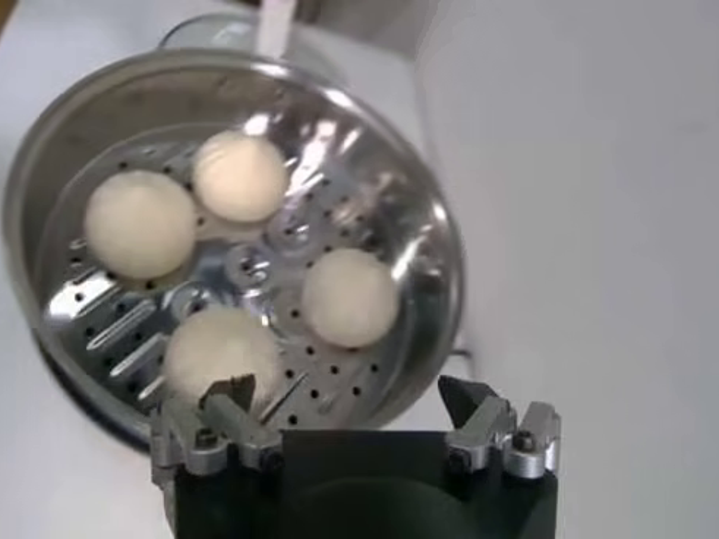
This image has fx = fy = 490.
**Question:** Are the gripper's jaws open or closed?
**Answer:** Open

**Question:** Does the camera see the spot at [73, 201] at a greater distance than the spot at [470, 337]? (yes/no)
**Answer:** no

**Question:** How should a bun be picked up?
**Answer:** Grip it gently around its sides so that it doesn't get squashed.

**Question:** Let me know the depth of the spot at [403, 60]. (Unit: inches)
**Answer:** about 34.7 in

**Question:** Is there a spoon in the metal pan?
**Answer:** No

